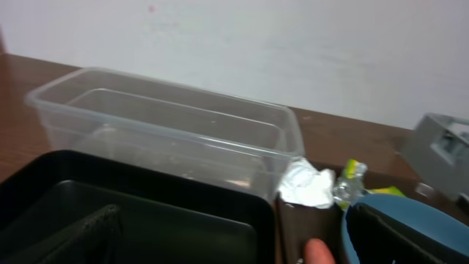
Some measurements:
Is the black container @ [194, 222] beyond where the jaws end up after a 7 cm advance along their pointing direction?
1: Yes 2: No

1

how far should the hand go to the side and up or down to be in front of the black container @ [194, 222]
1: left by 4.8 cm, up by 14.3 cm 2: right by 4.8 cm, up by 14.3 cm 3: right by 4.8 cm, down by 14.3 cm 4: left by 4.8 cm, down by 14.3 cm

4

